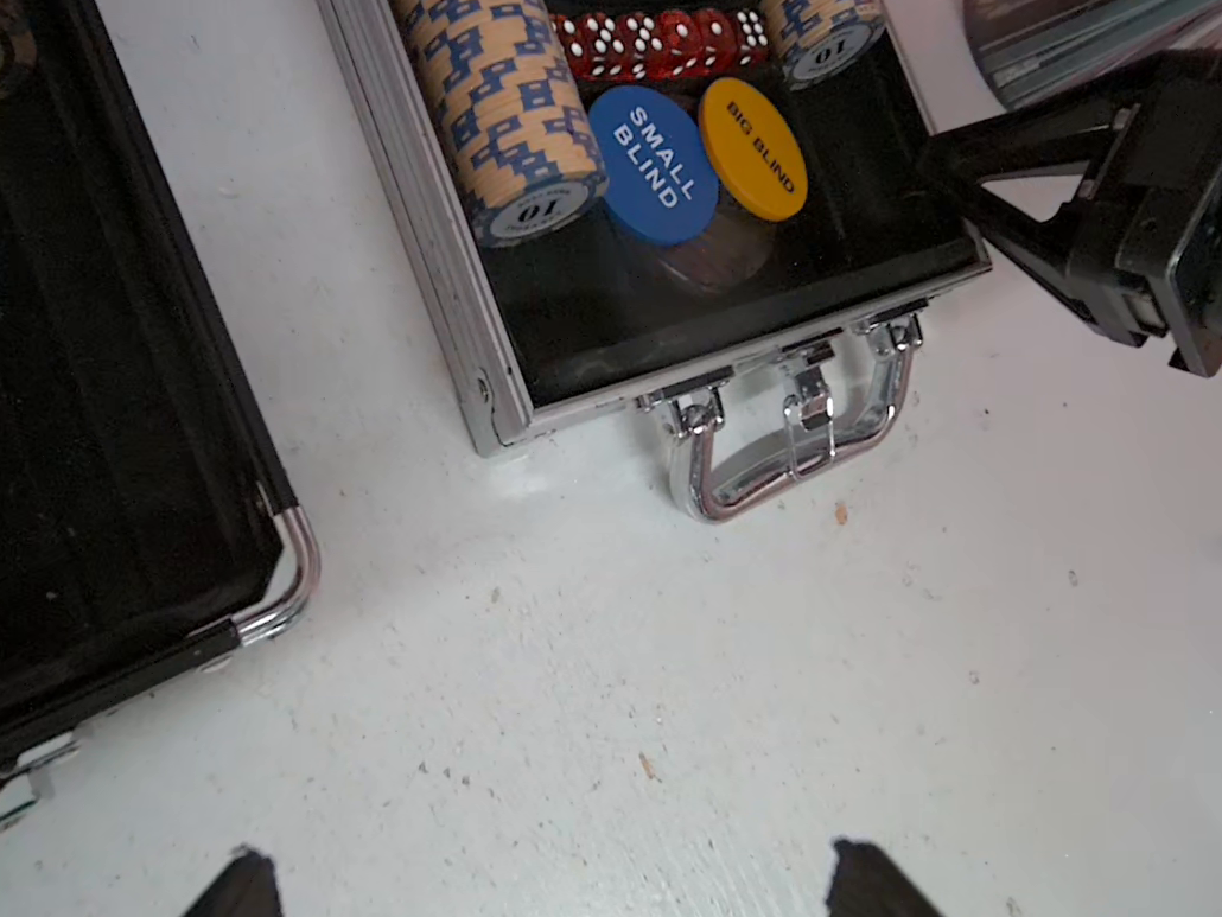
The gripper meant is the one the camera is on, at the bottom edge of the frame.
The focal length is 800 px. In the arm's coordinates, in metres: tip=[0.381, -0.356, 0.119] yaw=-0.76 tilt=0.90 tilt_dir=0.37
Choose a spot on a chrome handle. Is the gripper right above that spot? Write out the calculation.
Chrome handle: at (820, 439)
Where the gripper would land: (333, 821)
Offset right in the picture: about 0.145 m
Offset up in the picture: about 0.102 m
Picture right, in the arm's axes = (cos(yaw), sin(yaw)) = (cos(-0.76), sin(-0.76)) = (0.725, -0.689)
Picture up, in the arm's axes = (-sin(yaw), cos(yaw)) = (0.689, 0.725)
Move = offset right * picture right + offset up * picture up = 0.145 * (0.725, -0.689) + 0.102 * (0.689, 0.725) = (0.175, -0.026) m
Target = tip + move = (0.381, -0.356) + (0.175, -0.026) = (0.556, -0.382) m
Length of the move = sqrt(0.175^2 + (-0.026)^2) = 0.177 m
Lined up (within 0.02 m)? 0.177 >= 0.02, so no
